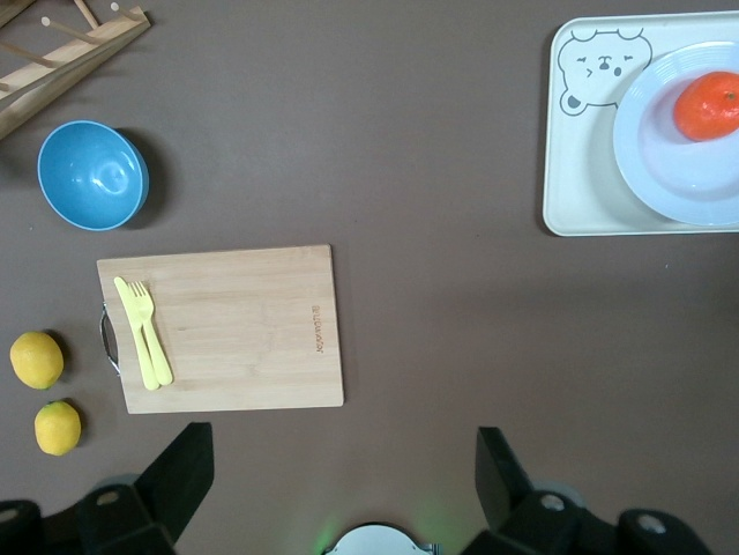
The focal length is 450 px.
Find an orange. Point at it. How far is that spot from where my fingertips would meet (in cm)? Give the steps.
Where the fingertips would meet: at (345, 451), depth ≈ 16.4 cm
Orange: at (707, 105), depth ≈ 52.2 cm
Forward = object depth - fingertip depth = 52.2 - 16.4 = 35.8 cm
Right of the fingertips ≈ 40.3 cm
Down from the fingertips ≈ -27.0 cm
Straight-line distance = √(forward² + right² + down²) = √(35.8² + 40.3² + (-27.0)²) = 60.3 cm
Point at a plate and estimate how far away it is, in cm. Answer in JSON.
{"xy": [681, 175], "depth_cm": 58.5}
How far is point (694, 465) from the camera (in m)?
0.678
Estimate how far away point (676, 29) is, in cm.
54.9
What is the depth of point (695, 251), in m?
0.606
